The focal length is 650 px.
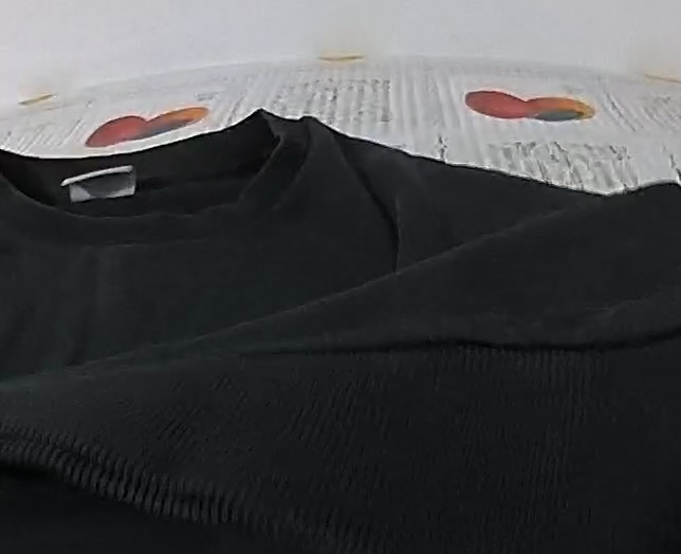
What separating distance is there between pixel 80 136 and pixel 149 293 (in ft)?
0.778

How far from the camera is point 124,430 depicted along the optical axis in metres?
0.135

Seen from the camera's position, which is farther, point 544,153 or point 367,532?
point 544,153

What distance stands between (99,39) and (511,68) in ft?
0.963

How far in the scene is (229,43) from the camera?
44.8 centimetres

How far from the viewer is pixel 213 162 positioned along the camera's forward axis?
30.1 cm

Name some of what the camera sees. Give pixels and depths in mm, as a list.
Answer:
- black sweatshirt (201,276): 229 mm

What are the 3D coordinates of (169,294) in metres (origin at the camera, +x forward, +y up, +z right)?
(0.224, -0.004, -0.059)

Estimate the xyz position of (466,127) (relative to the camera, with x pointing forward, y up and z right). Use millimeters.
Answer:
(363, 87, 68)

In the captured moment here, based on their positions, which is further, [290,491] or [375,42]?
[375,42]

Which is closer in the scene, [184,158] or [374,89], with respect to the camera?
[184,158]

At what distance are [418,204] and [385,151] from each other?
1.97 inches

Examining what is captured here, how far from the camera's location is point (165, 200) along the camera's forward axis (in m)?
0.282

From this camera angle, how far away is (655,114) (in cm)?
39.1

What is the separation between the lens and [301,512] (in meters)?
0.123

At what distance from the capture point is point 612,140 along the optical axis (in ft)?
1.154

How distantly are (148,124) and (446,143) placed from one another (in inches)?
7.44

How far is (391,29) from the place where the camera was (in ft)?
1.442
